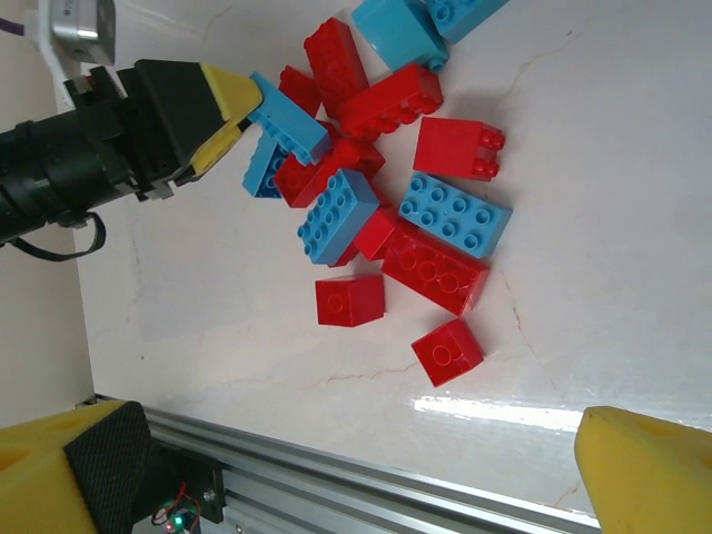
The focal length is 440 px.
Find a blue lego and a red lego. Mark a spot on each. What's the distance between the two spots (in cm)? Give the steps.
Blue lego: at (303, 138), depth ~ 29.7 cm
Red lego: at (458, 149), depth ~ 24.7 cm
Offset across the image ~ 9.6 cm
Depth offset = 29.7 - 24.7 = 5.0 cm
Total distance = sqrt(offset across the image**2 + depth offset**2) = sqrt(9.6**2 + 5.0**2) = 10.8 cm
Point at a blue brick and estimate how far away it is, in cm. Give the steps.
Position in the image: (458, 217)
Edges: (405, 196), (499, 236)
Size in the image = sqrt((499 - 405)**2 + (236 - 196)**2) = 102 px
Real size ~ 6.5 cm
Depth = focal length * real size / size in the image = 440 * 6.5 / 102 = 28.0 cm
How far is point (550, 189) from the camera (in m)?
0.248
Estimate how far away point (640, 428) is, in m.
0.078
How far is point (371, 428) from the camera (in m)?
0.347
